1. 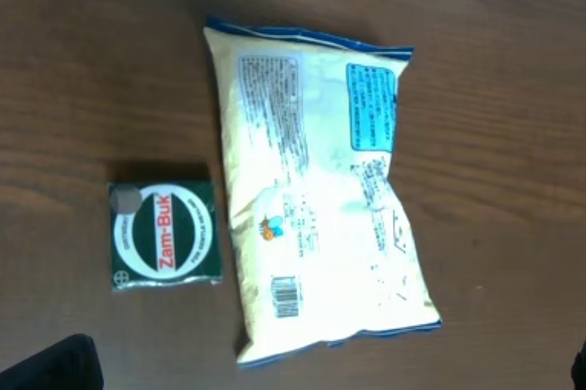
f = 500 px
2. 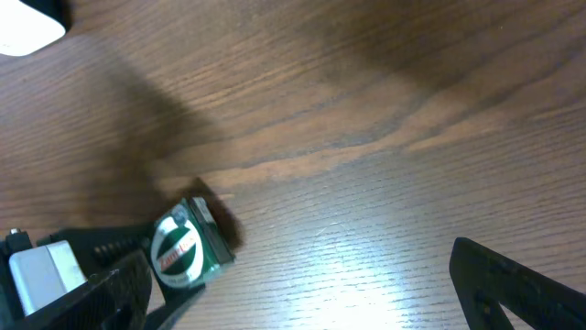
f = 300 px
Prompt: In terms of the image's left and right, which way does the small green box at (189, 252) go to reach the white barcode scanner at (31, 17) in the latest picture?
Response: left

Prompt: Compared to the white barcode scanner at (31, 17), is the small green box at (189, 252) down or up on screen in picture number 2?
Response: down

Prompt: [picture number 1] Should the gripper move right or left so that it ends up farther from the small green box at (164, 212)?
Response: right

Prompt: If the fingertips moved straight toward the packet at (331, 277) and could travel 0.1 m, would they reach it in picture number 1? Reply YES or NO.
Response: NO

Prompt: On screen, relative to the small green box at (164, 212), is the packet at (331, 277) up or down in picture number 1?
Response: down

